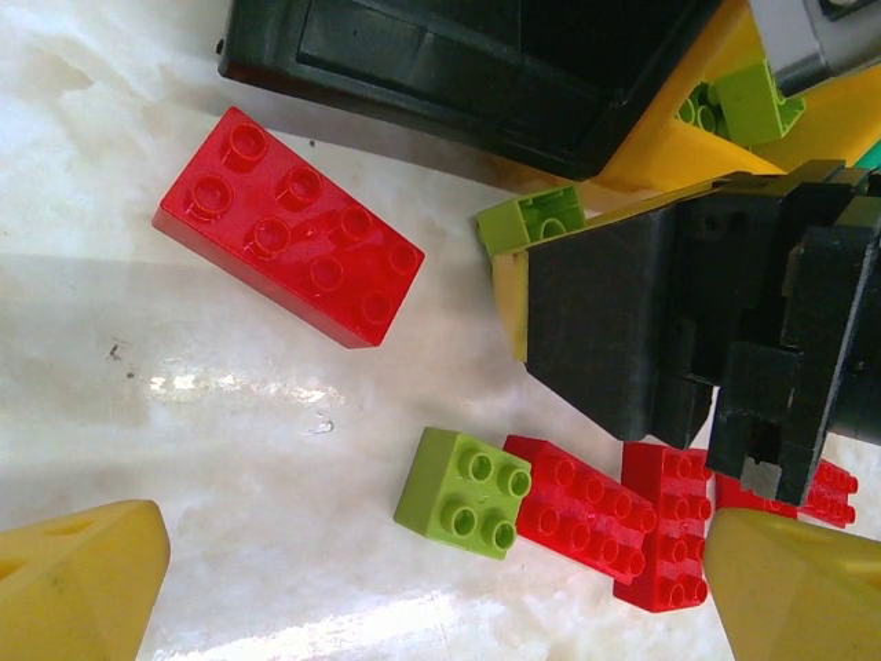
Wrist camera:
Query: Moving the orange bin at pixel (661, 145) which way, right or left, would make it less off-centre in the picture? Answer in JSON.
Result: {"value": "left"}
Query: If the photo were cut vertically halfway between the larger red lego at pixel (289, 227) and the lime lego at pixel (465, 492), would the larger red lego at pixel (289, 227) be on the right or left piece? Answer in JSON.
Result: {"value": "left"}
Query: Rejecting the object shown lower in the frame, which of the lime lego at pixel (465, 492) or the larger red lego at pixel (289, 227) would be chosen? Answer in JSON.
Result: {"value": "the larger red lego"}
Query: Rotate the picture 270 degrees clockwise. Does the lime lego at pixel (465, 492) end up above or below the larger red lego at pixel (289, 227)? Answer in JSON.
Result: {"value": "above"}
